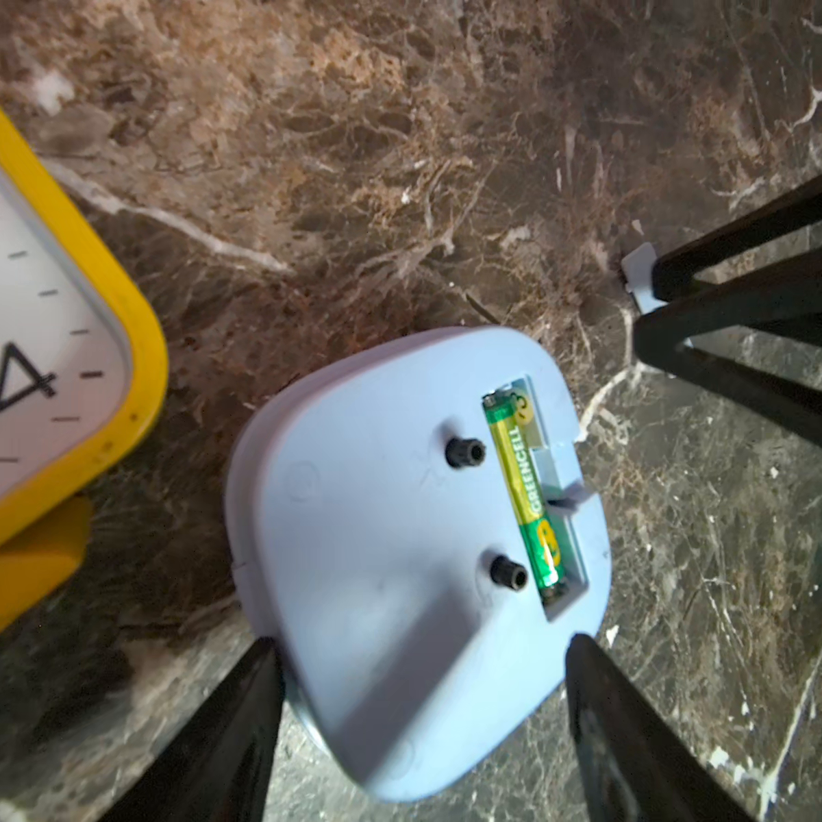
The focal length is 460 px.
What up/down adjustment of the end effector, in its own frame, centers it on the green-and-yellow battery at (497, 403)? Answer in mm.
You'd move 34 mm up.
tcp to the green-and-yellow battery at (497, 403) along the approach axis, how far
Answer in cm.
Roughly 4.1 cm.
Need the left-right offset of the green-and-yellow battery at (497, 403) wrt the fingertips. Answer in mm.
For the green-and-yellow battery at (497, 403): 19 mm right.
